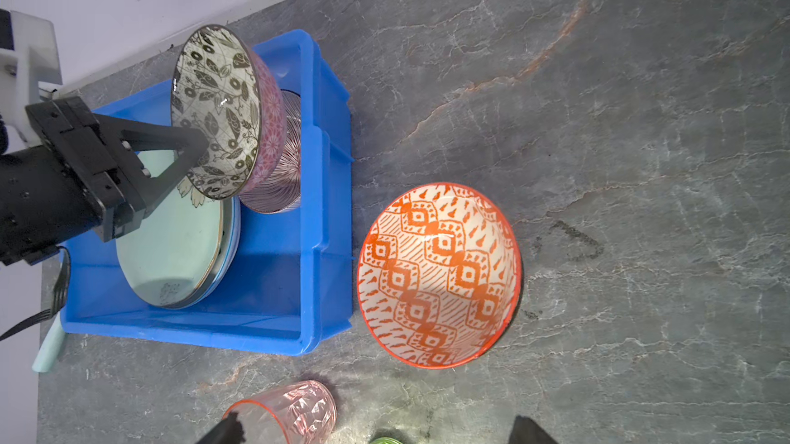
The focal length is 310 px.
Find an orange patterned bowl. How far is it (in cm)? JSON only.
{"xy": [441, 259], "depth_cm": 25.2}
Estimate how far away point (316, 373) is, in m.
0.343
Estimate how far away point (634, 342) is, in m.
0.236
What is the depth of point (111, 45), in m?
0.505
